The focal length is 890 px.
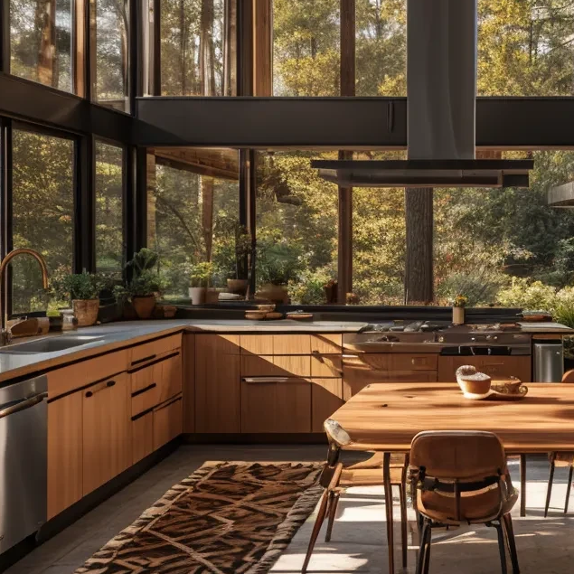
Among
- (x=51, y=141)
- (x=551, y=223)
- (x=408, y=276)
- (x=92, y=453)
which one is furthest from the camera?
(x=551, y=223)

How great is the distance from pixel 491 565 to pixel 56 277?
3608 mm

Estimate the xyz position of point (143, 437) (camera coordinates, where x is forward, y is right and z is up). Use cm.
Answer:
(610, -96, -101)

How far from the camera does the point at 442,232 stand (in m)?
13.2

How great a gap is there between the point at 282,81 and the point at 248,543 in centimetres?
683

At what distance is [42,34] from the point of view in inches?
231

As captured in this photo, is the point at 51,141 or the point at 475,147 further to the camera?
the point at 475,147

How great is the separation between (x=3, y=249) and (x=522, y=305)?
19.8 feet

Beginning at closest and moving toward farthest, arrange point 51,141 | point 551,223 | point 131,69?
point 51,141, point 131,69, point 551,223

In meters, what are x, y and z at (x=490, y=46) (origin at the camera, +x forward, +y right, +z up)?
(11.45, 2.68, 3.17)

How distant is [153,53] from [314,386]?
3022 mm

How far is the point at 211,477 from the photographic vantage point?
603cm

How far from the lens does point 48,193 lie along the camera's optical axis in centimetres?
612

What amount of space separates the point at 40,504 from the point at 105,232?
9.50 ft

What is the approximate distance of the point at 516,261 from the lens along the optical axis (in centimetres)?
1346

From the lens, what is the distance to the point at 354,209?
11295 mm

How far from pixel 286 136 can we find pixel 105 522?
3.54 meters

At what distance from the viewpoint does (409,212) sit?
1059 centimetres

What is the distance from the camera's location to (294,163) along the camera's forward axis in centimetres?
1021

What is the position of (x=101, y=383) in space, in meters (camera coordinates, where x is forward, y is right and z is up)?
(5.32, -1.08, -0.56)

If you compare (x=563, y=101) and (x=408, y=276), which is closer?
(x=563, y=101)

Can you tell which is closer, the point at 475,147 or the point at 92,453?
the point at 92,453

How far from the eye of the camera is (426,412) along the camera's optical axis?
13.0ft
